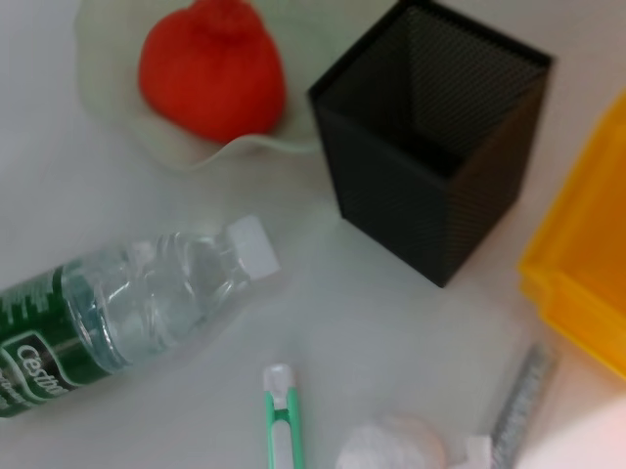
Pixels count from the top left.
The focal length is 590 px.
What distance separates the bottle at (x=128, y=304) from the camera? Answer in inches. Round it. 11 inches
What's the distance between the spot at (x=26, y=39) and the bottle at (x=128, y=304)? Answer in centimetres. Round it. 29 centimetres
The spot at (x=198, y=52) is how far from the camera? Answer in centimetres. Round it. 35 centimetres
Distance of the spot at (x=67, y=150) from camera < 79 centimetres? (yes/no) Yes
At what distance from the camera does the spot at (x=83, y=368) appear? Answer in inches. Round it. 11 inches
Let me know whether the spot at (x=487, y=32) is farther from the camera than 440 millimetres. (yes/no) No
